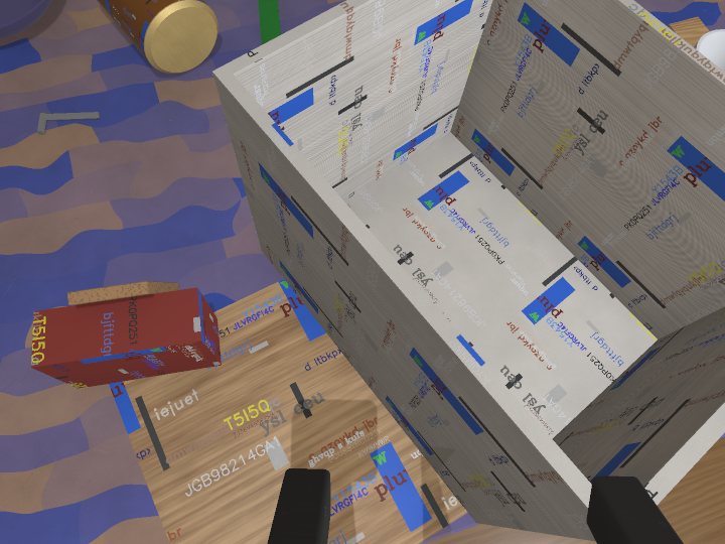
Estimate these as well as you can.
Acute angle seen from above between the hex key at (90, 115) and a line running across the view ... 5°
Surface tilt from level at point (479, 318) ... 0°
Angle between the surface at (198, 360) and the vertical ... 0°
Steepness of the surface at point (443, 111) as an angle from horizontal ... 90°
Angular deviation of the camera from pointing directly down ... 23°
